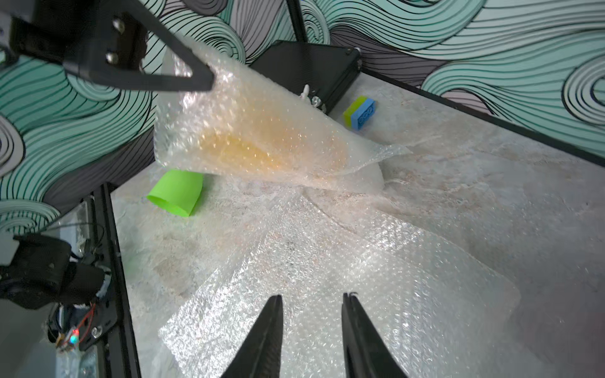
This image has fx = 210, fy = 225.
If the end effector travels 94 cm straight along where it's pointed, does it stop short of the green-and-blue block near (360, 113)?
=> no
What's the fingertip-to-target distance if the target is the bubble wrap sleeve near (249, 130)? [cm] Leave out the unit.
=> 15.5
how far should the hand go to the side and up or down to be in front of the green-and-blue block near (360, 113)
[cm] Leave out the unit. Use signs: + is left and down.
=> [-11.4, -1.5]
